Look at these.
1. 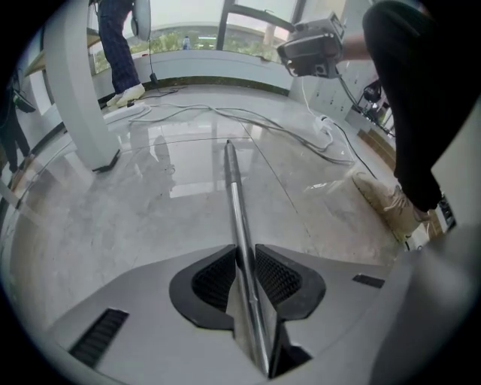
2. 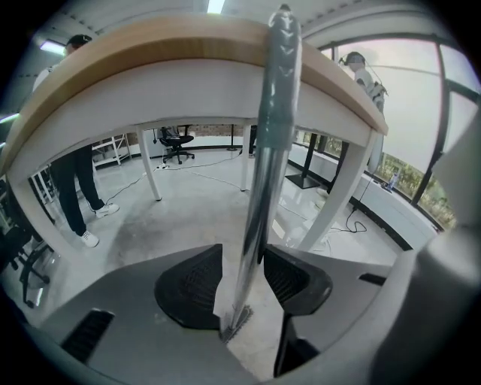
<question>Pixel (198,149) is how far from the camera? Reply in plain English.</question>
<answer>From the viewpoint of this photo, pixel (198,149) is 2.797 metres away.</answer>
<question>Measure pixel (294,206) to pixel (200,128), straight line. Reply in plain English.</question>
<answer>The direct distance between pixel (294,206) and pixel (200,128) works out to 2.792 metres.</answer>
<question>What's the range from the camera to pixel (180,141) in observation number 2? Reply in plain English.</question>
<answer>The depth of pixel (180,141) in observation number 2 is 1.712 metres.</answer>
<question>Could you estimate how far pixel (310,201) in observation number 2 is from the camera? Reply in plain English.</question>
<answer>The camera sees pixel (310,201) in observation number 2 at a depth of 1.084 metres.</answer>
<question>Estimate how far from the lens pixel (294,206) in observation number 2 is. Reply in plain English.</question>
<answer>The depth of pixel (294,206) in observation number 2 is 1.008 metres.</answer>
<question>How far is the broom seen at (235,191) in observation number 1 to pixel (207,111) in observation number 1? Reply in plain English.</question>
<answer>The estimated distance from pixel (207,111) in observation number 1 to the broom seen at (235,191) in observation number 1 is 0.348 metres.</answer>
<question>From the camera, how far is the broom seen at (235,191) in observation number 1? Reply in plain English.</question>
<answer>The distance between the lens and the broom seen at (235,191) in observation number 1 is 0.152 metres.</answer>
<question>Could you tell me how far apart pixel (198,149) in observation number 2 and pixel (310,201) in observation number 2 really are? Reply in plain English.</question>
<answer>The straight-line distance between pixel (198,149) in observation number 2 and pixel (310,201) in observation number 2 is 2.826 metres.</answer>
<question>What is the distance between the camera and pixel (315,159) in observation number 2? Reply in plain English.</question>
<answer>Pixel (315,159) in observation number 2 sits 1.588 metres from the camera.</answer>
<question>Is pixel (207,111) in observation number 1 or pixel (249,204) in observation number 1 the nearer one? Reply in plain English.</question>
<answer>Looking at pixel (207,111) in observation number 1 and pixel (249,204) in observation number 1, what sits nearer the lens is pixel (249,204) in observation number 1.</answer>
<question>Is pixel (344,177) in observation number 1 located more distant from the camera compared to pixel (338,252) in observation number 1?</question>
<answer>yes</answer>
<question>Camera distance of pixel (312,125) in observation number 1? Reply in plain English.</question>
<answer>Pixel (312,125) in observation number 1 appears at a camera distance of 0.457 metres.</answer>
